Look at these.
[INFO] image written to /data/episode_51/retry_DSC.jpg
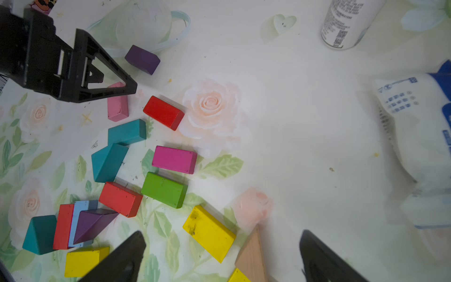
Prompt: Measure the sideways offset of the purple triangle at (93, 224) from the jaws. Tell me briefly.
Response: Just about 18 centimeters to the left.

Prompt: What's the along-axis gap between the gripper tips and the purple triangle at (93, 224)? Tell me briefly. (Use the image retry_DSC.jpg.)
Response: 8 centimeters more.

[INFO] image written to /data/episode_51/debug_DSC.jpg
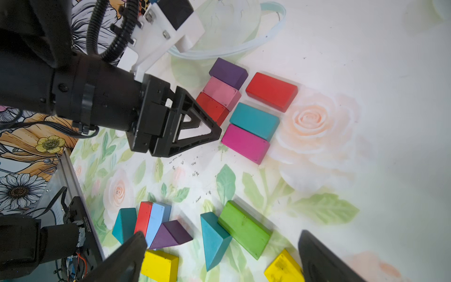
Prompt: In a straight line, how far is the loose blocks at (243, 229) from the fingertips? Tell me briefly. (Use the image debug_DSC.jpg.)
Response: 10 centimeters, roughly.

